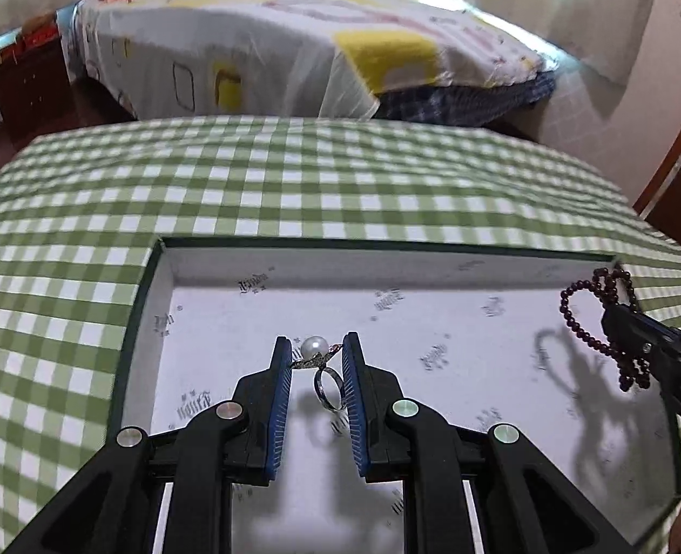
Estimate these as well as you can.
Operator: So how far away from us is pixel (308, 332) in this picture (m)?
Robot: The depth is 0.172 m.
Operator: From the camera, how far is pixel (485, 291) (m)?
Robot: Approximately 0.206 m.
Operator: In three-dimensional space, how far apart are pixel (224, 171) and pixel (345, 8) (m)?
Robot: Roughly 0.534 m in a straight line.
Operator: Need depth of pixel (406, 179) from the camera. I need it in m.
Robot: Roughly 0.261 m from the viewpoint.
Operator: Find the distance between pixel (75, 333) and the camera. I need it in m.
Robot: Maybe 0.145 m.
Operator: the depth at pixel (320, 422) (m)?
Robot: The camera is 0.145 m from pixel (320, 422).
Operator: Give an estimate of the distance between pixel (320, 422) and pixel (485, 291). I need it in m.
Robot: About 0.135 m apart.
Operator: what is distance between pixel (406, 179) and pixel (75, 333)
I need it in m.
Robot: Roughly 0.264 m.
